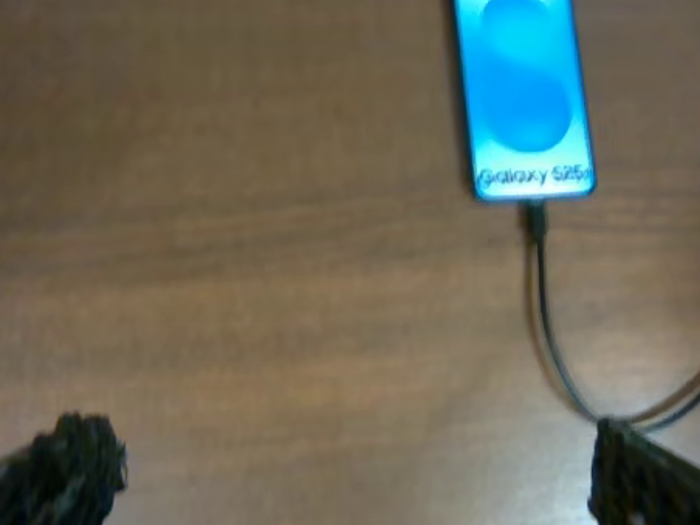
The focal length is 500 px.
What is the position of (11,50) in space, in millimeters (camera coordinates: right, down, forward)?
(-188, -118, 285)

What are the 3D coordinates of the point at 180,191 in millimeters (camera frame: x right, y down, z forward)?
(-94, -40, 283)

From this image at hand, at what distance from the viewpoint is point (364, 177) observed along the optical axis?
0.961 feet

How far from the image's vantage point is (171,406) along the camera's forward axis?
267 millimetres

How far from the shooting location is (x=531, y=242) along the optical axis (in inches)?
11.67

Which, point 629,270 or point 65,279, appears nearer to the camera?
point 65,279

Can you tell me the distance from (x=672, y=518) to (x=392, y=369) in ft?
0.686

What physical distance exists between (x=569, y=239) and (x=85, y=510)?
28.3 centimetres

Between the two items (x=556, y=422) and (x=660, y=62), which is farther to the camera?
(x=660, y=62)

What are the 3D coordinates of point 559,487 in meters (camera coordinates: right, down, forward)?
(0.119, 0.128, 0.278)

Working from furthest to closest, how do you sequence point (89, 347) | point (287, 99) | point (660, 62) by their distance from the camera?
point (660, 62), point (287, 99), point (89, 347)

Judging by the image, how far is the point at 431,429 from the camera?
27.6cm

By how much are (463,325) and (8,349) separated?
9.59 inches

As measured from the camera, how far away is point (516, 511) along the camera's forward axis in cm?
27.5

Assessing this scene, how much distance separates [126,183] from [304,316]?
123 millimetres

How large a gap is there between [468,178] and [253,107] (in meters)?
0.132

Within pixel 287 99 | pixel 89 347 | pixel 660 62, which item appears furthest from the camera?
pixel 660 62

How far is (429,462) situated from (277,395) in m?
0.091

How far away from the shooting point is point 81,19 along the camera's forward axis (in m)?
0.291

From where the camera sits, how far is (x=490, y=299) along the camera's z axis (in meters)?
0.289

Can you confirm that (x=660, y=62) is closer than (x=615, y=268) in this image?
No

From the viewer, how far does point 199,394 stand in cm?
26.9

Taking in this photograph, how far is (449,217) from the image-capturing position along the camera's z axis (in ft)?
0.964
